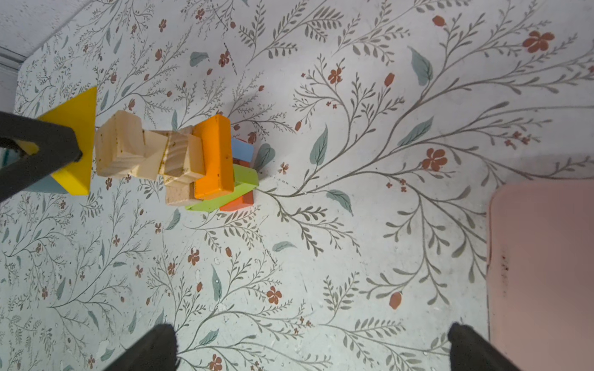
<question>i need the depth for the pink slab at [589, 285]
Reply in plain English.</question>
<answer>The camera sees the pink slab at [589, 285] at a depth of 12.1 cm.</answer>
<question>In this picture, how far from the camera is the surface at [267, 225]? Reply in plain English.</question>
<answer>The surface at [267, 225] appears at a camera distance of 25.9 cm.</answer>
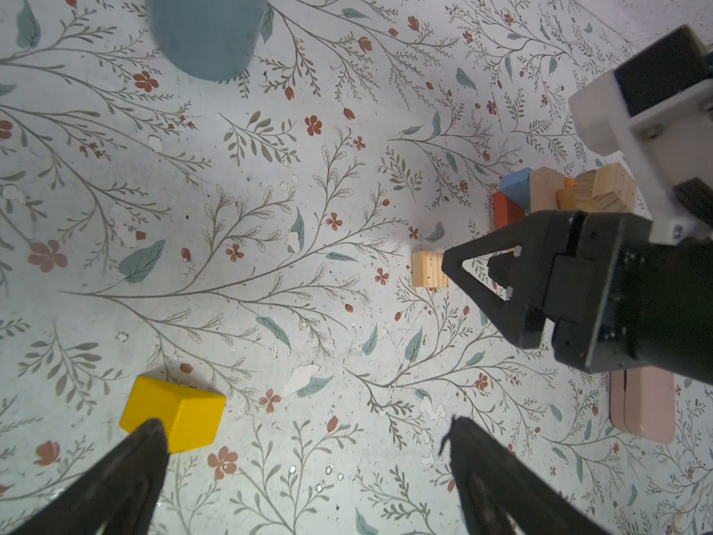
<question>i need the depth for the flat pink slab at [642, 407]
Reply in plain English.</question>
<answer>The camera sees the flat pink slab at [642, 407] at a depth of 39.9 cm.</answer>
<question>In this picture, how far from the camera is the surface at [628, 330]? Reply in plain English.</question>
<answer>The surface at [628, 330] appears at a camera distance of 15.5 cm.</answer>
